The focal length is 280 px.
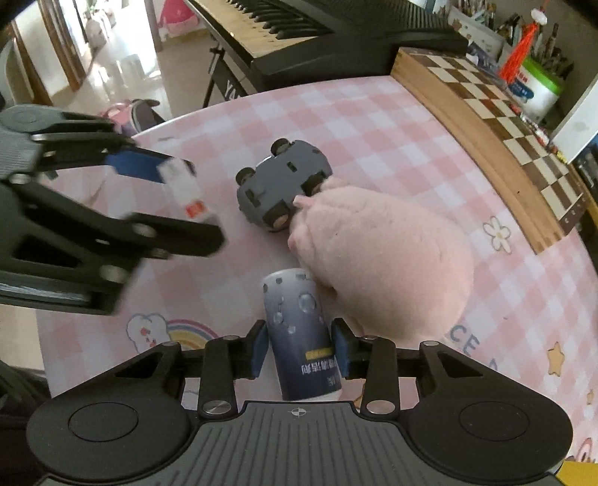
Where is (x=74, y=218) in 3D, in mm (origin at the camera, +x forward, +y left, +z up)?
(75, 81, 14)

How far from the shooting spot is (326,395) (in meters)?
0.116

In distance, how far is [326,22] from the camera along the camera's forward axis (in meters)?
0.305

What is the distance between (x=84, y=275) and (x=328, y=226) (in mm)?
110

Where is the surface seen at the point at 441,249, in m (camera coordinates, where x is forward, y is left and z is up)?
(0.120, -0.067, 0.004)

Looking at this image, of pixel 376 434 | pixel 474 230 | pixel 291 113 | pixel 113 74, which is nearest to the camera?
pixel 376 434

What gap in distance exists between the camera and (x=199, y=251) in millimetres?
128

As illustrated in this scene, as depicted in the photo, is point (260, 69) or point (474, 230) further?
point (260, 69)

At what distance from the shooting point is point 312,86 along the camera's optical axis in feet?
0.886

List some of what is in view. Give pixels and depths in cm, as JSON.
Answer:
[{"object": "dark blue bottle", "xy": [297, 329], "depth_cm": 12.1}, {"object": "pig", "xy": [381, 265], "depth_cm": 12.5}, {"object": "car", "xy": [284, 183], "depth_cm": 16.1}]

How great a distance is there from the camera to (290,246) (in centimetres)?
15.1

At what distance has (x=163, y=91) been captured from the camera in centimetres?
134.1

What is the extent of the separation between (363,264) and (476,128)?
0.734 feet

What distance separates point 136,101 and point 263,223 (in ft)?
2.880

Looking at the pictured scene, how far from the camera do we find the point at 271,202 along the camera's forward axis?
16.1 cm

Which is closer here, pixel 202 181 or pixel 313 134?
pixel 202 181

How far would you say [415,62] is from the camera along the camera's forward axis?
0.250 meters

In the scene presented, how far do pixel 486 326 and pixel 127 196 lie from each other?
1.021ft
